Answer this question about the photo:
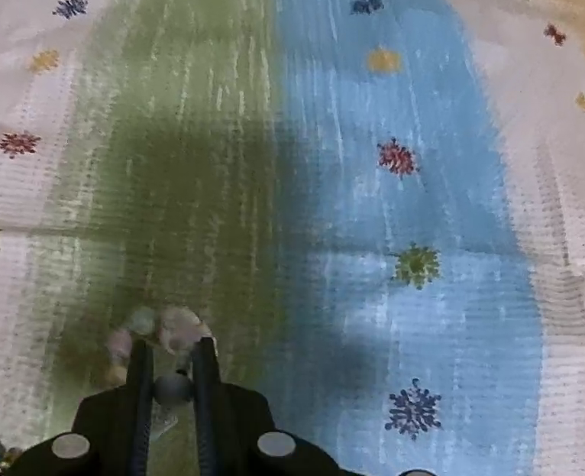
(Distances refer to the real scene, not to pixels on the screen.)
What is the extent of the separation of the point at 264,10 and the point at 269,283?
17.4cm

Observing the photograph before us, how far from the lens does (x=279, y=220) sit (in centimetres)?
20.1

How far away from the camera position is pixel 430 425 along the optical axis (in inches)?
6.66

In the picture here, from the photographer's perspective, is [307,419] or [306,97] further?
[306,97]

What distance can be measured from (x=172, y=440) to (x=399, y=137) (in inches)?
6.74

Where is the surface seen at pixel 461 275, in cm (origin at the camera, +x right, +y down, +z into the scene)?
(7.5, 1.6, 19.6)

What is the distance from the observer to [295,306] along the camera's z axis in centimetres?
18.5

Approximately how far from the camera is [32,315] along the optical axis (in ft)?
0.560

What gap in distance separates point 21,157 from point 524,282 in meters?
0.250

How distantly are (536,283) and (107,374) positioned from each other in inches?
7.52

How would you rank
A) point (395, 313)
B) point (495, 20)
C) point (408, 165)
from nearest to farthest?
point (395, 313) → point (408, 165) → point (495, 20)

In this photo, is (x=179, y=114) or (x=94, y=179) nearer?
(x=94, y=179)

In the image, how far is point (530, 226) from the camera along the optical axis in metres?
0.211

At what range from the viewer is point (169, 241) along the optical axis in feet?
0.630

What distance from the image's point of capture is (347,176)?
0.214 m

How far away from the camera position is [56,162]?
8.04 inches

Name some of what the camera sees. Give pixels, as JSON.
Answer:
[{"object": "pale pink beaded bracelet", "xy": [166, 325]}]

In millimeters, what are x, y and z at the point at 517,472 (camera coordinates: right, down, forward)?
(100, 94, 162)
